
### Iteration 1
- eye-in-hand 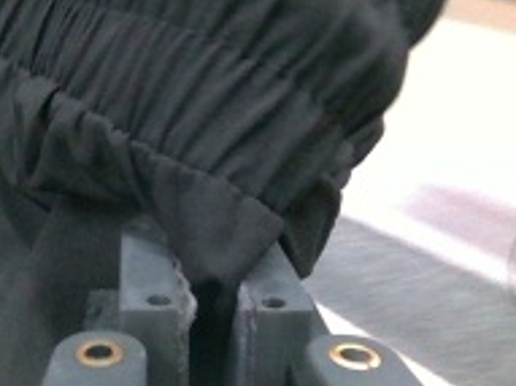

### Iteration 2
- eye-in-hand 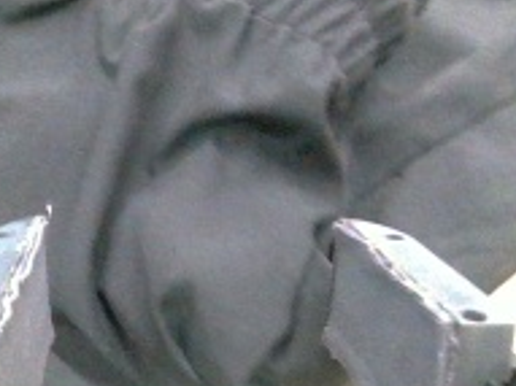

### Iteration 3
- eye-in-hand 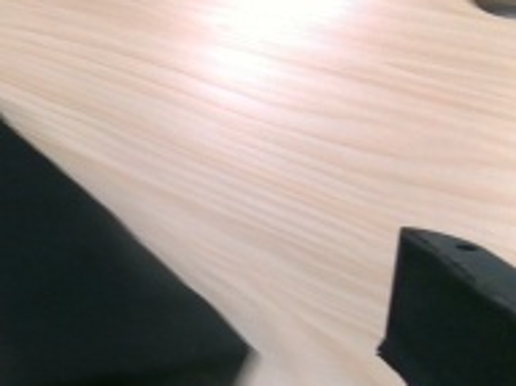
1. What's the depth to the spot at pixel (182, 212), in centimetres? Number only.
25.3
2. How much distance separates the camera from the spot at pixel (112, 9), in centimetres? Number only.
37.8
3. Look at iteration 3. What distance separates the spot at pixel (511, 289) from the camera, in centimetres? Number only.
8.2
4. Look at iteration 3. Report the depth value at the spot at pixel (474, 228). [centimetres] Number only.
25.0
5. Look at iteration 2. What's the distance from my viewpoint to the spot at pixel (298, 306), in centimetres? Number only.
11.1
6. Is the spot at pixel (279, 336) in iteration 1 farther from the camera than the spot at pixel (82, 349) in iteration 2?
No
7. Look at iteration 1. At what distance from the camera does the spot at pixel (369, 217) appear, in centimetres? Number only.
172.5
